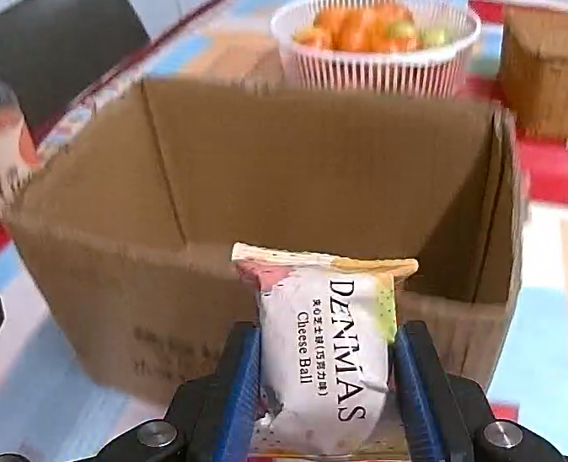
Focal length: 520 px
1. How much further from the lens than the surface at (345,351) is the surface at (493,178)? Round it. Reply in plain English.
The surface at (493,178) is more remote from the camera than the surface at (345,351) by 15 cm.
2. Assess if the surface at (139,227) is at a larger distance from the camera than the surface at (427,398). Answer yes or no.
Yes.
3. What is the depth value of the surface at (543,308)? Round it. Reply in plain English.
The surface at (543,308) is at a depth of 34 cm.
4. Does the surface at (353,432) sit beyond the 20 cm mark from the camera? Answer yes or no.
No.
5. Is the surface at (235,40) more distant from the camera than 40 cm? Answer yes or no.
Yes.
6. How far is the surface at (427,398) to the surface at (543,308)? Round it. Reply in plain English.
Straight-line distance, the surface at (427,398) to the surface at (543,308): 30 cm.
